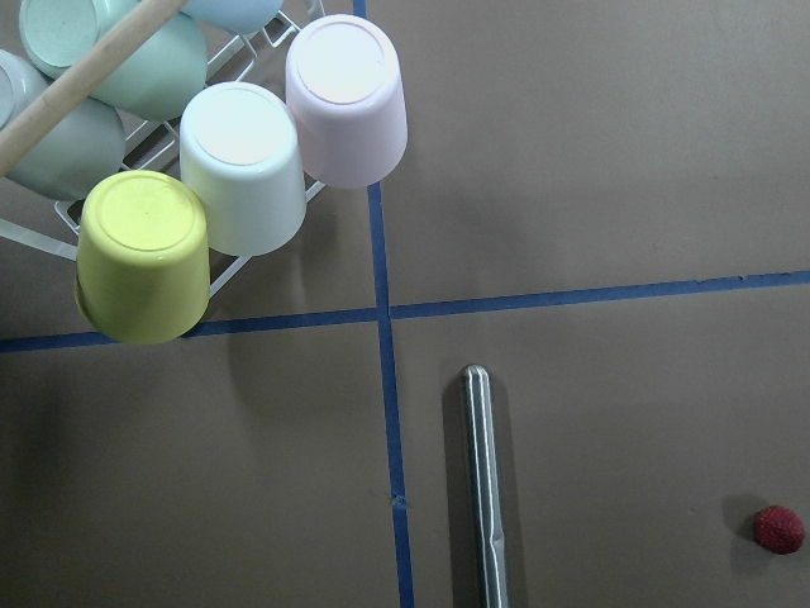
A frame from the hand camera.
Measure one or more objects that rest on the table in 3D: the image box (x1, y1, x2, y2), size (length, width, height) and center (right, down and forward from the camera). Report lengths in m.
red raspberry: [754, 505, 805, 555]; [0.030, 0.025, 0.021]; [0.253, 0.154, 0.399] m

